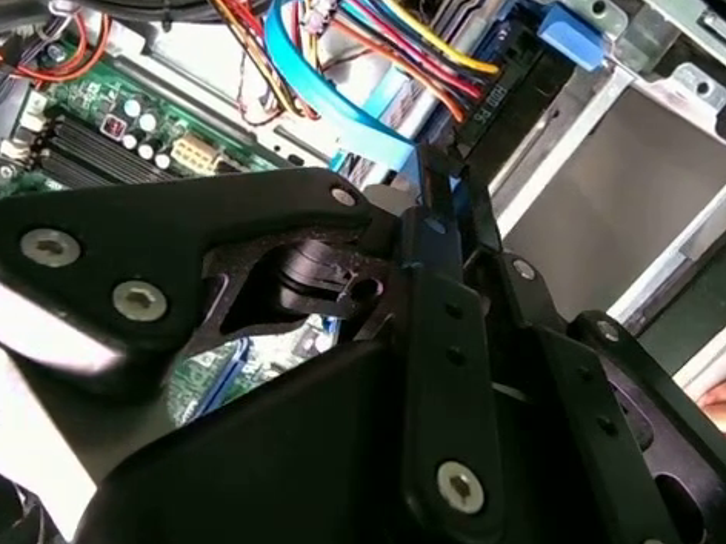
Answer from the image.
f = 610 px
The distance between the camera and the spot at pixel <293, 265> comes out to 110 mm.
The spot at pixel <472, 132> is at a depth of 159 mm.
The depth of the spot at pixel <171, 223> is 85 mm.
